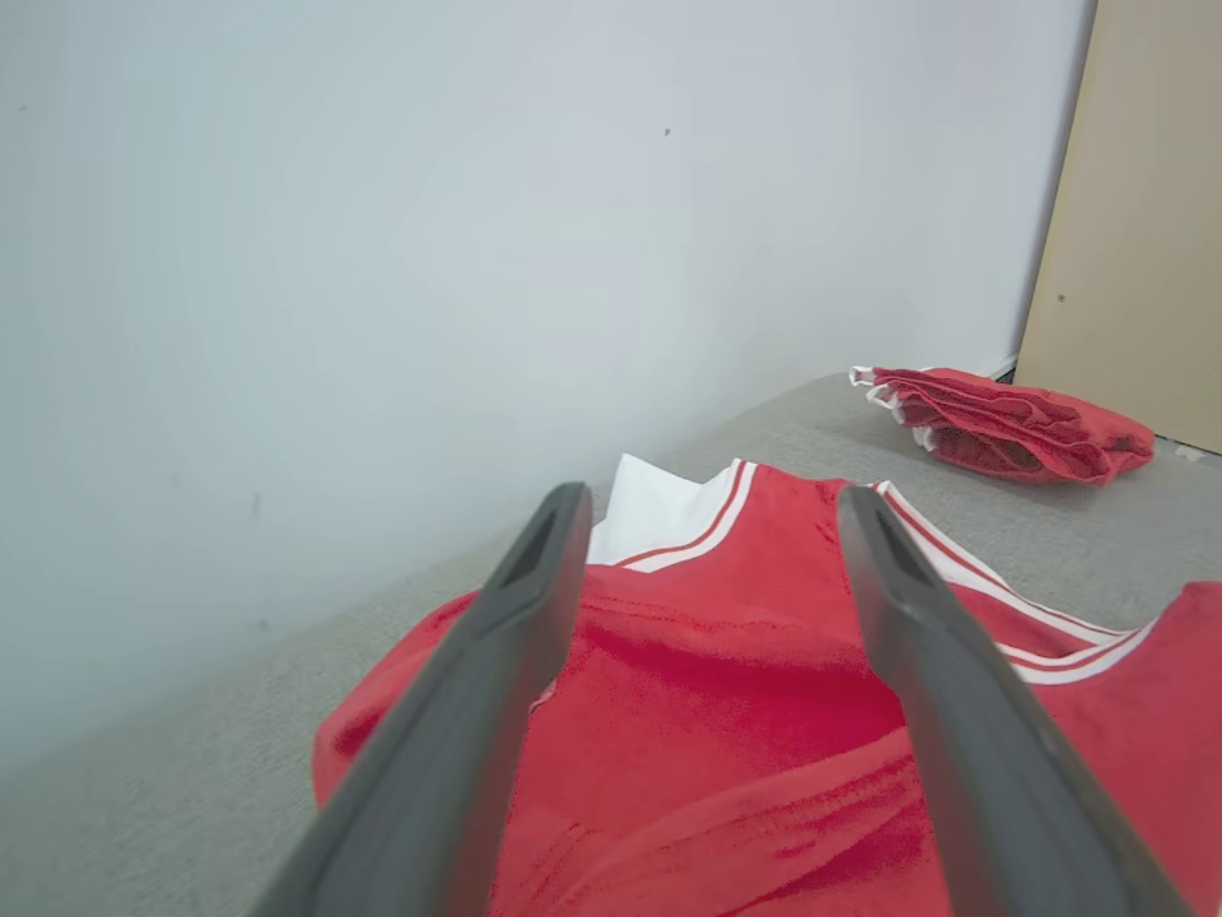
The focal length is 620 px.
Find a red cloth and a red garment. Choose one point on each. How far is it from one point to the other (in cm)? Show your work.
Red cloth: pixel (1022, 434), depth ≈ 36.0 cm
Red garment: pixel (682, 766), depth ≈ 21.3 cm
Gap across the image ≈ 23.0 cm
Depth gap = 36.0 - 21.3 = 14.7 cm
Straight-line distance = √(gap across the image² + depth gap²) = √(23.0² + 14.7²) = 27.3 cm
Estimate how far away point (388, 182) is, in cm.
39.8
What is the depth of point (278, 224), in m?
0.364
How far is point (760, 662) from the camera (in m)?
0.223
